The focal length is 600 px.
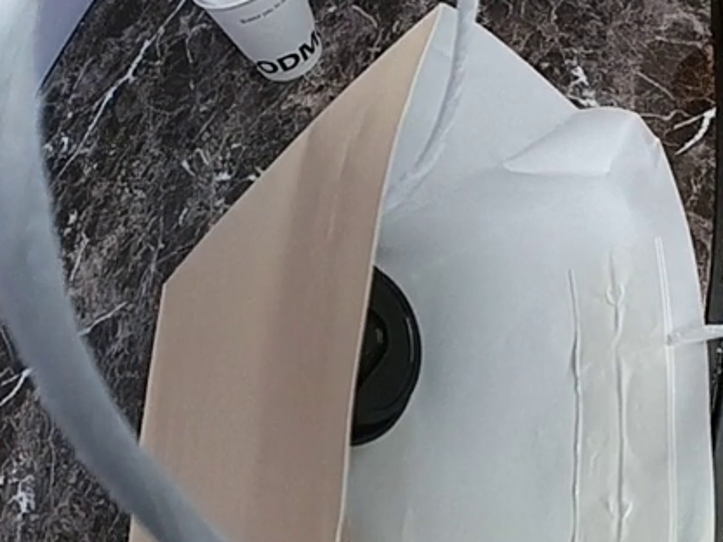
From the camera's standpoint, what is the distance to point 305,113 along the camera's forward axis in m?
0.489

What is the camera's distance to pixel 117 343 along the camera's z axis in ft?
1.481

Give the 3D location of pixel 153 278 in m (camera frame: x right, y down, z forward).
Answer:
(-0.168, 0.006, 0.464)

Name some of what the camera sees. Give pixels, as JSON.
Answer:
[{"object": "white handle", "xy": [44, 282]}]

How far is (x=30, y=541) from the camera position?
1.318 feet

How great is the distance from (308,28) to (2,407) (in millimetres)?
430

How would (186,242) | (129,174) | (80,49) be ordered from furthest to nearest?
(80,49)
(129,174)
(186,242)

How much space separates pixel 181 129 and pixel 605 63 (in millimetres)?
373

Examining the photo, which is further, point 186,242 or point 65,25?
point 65,25

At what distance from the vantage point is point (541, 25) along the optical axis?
0.461 meters

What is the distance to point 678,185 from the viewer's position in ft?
1.234

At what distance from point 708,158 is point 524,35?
0.182 meters

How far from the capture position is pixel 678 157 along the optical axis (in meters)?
0.384

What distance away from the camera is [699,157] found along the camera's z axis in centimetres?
38.0

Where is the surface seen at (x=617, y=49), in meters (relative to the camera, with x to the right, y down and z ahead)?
(0.209, -0.180, 0.432)

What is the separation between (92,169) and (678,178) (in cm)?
51.2

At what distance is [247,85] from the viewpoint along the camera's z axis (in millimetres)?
521

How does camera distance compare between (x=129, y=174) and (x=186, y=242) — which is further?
(x=129, y=174)
